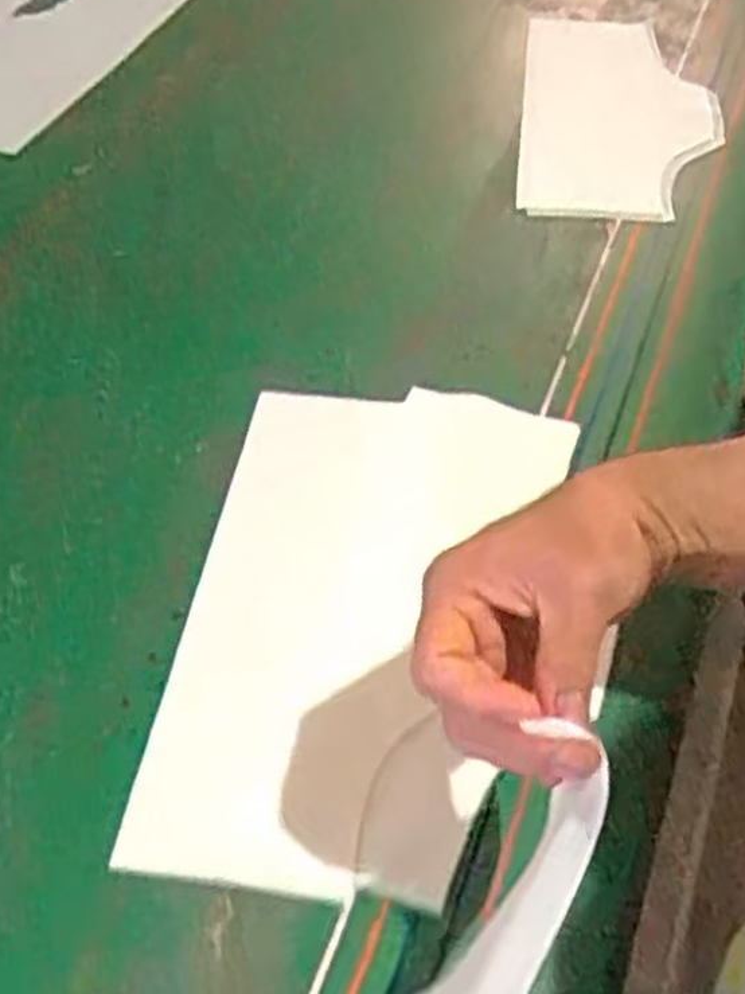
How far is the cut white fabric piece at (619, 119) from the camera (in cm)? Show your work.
Edge pixels: (520, 119), (723, 119)
Actual size ≈ 18.3 cm
Size in pixels = 723 − 520 = 203 px
Focal length ≈ 1060 px
Distance = focal length × actual size / size in pixels = 1060 × 18.3 / 203 = 95.6 cm
